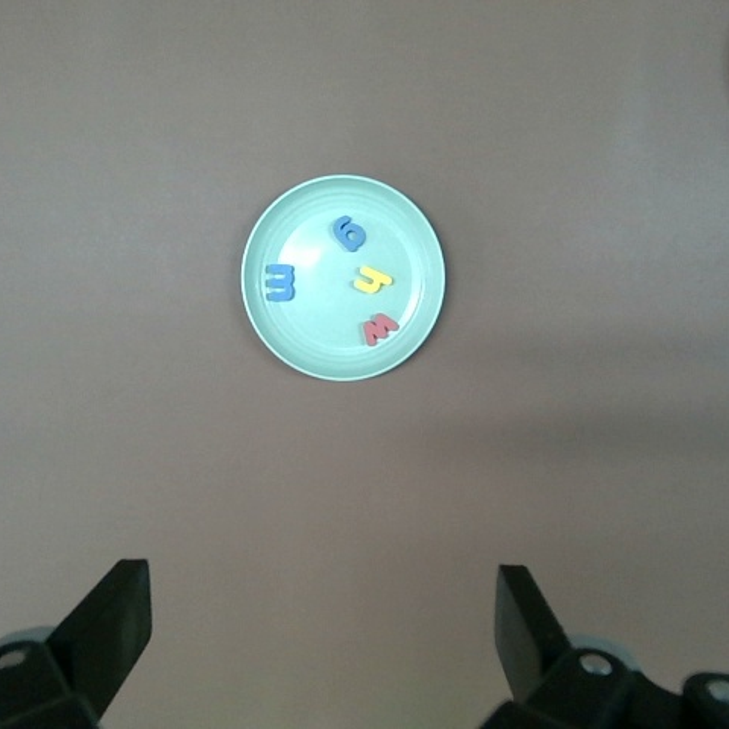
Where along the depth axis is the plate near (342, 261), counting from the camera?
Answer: 0.590m
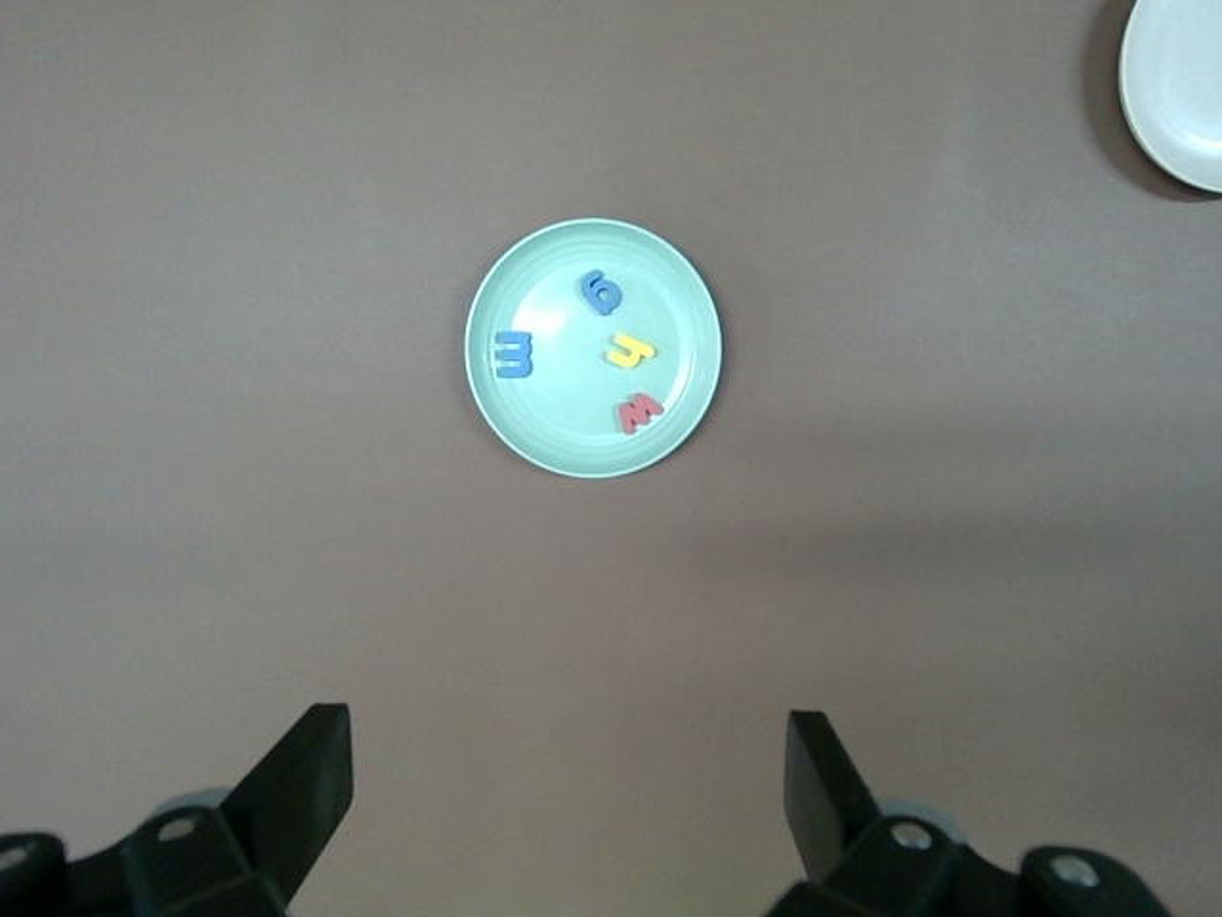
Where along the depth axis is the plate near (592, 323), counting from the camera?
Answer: 0.589m
